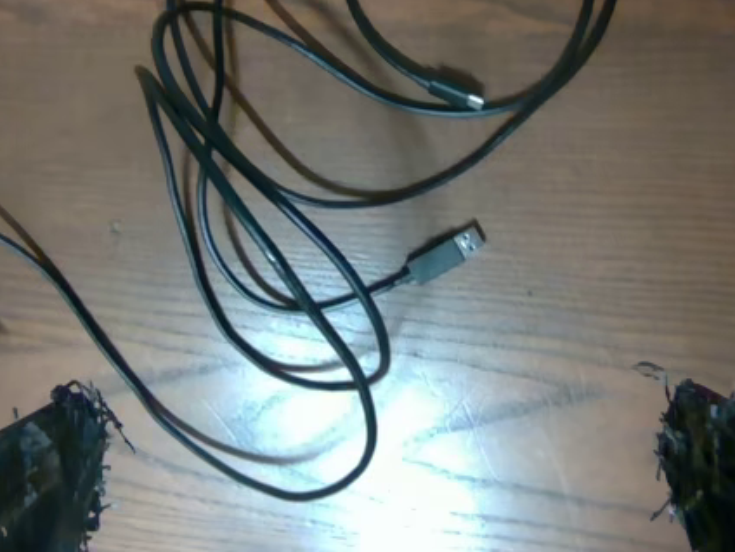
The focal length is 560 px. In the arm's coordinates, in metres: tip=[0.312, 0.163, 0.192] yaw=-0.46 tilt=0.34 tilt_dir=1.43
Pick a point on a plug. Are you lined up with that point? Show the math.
Plug: pixel (448, 252)
Going straight down, the gripper lands at: (412, 265)
Error right in the picture ~ 0.017 m
Error up in the picture ~ 0.008 m
Picture right, in the arm's axes = (cos(yaw), sin(yaw)) = (cos(-0.46), sin(-0.46)) = (0.896, -0.444)
Picture up, in the arm's axes = (-sin(yaw), cos(yaw)) = (0.444, 0.896)
Move = error right * picture right + error up * picture up = 0.017 * (0.896, -0.444) + 0.008 * (0.444, 0.896) = (0.019, 0.000) m
New position = tip + move = (0.312, 0.163) + (0.019, 0.000) = (0.331, 0.163) m
Length of the move = sqrt(0.019**2 + 0.000**2) = 0.019 m
Lined up (within 0.02 m)? 0.019 < 0.02, so yes
